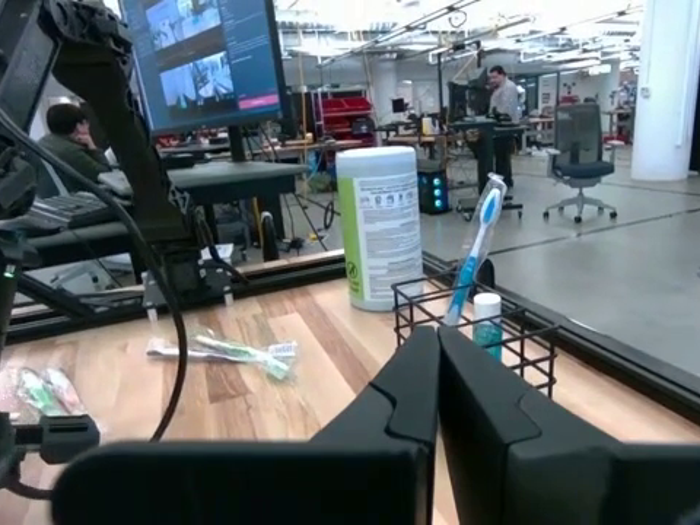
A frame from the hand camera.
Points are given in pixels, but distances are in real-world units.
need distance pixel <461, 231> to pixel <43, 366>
3.89 m.
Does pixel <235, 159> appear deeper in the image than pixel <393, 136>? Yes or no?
No.
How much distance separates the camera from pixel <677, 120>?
4.64 m.
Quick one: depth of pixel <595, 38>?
5.10 m.
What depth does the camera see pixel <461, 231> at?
4.20 m.
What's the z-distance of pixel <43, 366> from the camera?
0.58 m.
